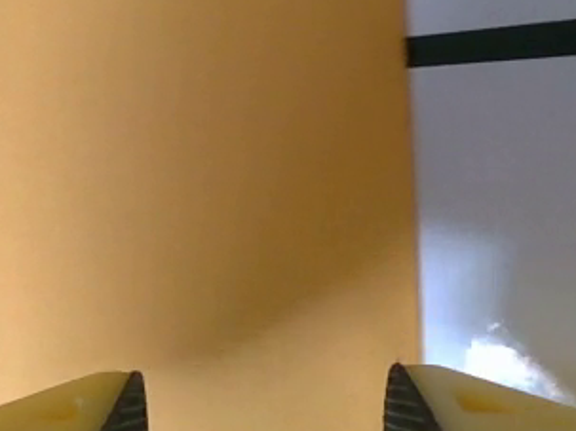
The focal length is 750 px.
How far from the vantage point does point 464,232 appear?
0.100 meters

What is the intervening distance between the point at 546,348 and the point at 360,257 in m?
0.027

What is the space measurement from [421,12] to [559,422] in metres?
0.050

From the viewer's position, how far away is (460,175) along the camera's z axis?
0.321 ft

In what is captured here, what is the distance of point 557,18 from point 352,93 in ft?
0.097

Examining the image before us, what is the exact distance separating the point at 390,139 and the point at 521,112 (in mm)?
19

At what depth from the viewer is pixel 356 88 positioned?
0.335 feet

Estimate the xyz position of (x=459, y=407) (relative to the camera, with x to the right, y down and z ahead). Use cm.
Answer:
(1.7, 1.9, 8.0)

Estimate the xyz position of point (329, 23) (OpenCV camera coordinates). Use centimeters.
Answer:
(0.6, -2.6, 10.0)

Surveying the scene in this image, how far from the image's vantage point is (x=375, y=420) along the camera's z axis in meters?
0.120

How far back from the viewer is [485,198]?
3.80 inches

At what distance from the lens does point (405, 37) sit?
9.7 centimetres

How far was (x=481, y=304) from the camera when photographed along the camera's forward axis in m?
0.103

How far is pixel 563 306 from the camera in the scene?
9.5 cm
